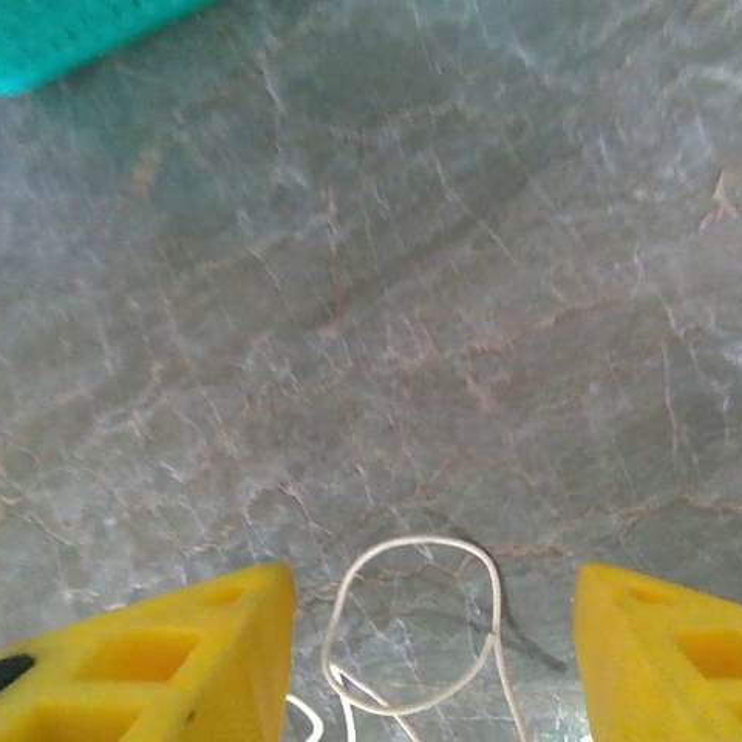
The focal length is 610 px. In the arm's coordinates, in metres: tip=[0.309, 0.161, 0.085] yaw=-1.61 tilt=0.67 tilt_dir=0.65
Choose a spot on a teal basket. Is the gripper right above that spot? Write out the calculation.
Teal basket: pixel (2, 47)
Going straight down, the gripper lands at: (555, 513)
Error right in the picture ≈ -0.175 m
Error up in the picture ≈ 0.146 m
Picture right, in the arm's axes = (cos(yaw), sin(yaw)) = (cos(-1.61), sin(-1.61)) = (-0.039, -0.999)
Picture up, in the arm's axes = (-sin(yaw), cos(yaw)) = (0.999, -0.039)
Move = error right * picture right + error up * picture up = -0.175 * (-0.039, -0.999) + 0.146 * (0.999, -0.039) = (0.153, 0.169) m
Goal = tip + move = (0.309, 0.161) + (0.153, 0.169) = (0.462, 0.330) m
Length of the move = sqrt(0.153^2 + 0.169^2) = 0.228 m
Lined up (within 0.02 m)? 0.228 >= 0.02, so no
